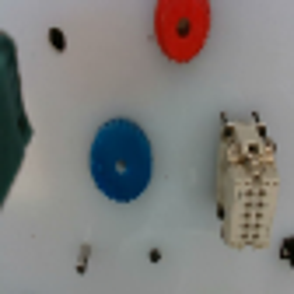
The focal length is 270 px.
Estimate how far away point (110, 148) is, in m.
0.297
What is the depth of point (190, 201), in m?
0.331
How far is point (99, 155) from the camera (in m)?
0.300
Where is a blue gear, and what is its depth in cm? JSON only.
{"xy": [120, 159], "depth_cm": 30.1}
